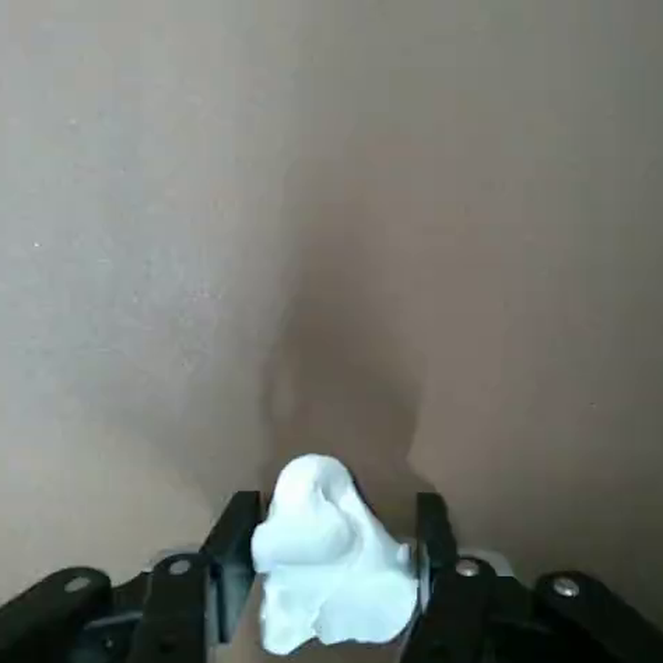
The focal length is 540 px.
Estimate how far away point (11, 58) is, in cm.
12.8
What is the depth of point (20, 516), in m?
0.176
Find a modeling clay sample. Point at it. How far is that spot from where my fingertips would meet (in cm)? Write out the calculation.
Where the fingertips would meet: at (340, 519), depth ~ 15.6 cm
Modeling clay sample: at (329, 560), depth ~ 13.2 cm
Ahead = object depth - fingertip depth = 13.2 - 15.6 = -2.4 cm
Right of the fingertips ~ -0.1 cm
Down from the fingertips ~ 0.2 cm
Distance = sqrt(ahead**2 + right**2 + down**2) = sqrt((-2.4)**2 + (-0.1)**2 + 0.2**2) = 2.4 cm
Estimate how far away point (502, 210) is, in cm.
12.6
